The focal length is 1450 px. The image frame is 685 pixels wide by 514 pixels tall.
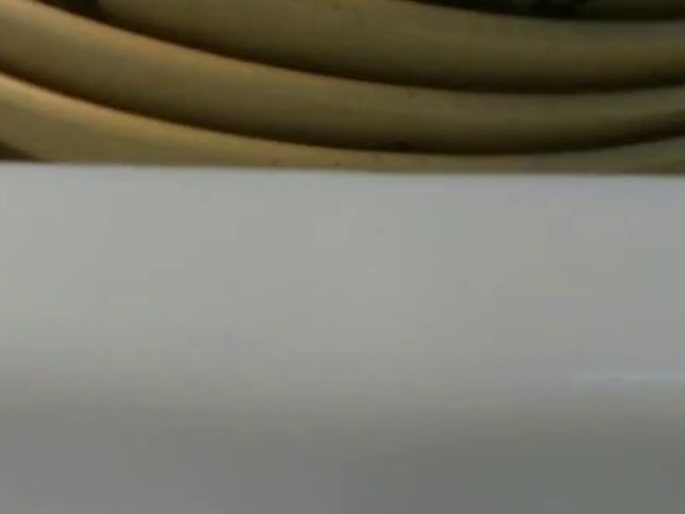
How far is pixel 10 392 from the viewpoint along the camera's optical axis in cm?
11.7

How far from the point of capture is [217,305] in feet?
0.388

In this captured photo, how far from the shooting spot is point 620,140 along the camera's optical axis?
217 millimetres

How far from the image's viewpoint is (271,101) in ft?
0.698

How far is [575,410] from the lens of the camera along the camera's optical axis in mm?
115

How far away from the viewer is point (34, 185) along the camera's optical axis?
126 mm

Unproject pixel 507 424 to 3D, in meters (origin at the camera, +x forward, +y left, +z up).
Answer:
(0.115, -0.013, -0.013)

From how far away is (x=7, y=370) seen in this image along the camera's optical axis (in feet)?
0.381

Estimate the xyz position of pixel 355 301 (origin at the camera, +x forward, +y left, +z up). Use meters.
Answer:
(0.119, -0.001, -0.004)

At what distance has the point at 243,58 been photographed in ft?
0.700

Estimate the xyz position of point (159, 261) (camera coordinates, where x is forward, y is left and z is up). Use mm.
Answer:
(121, 15, 0)

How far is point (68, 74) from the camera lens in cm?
22.2
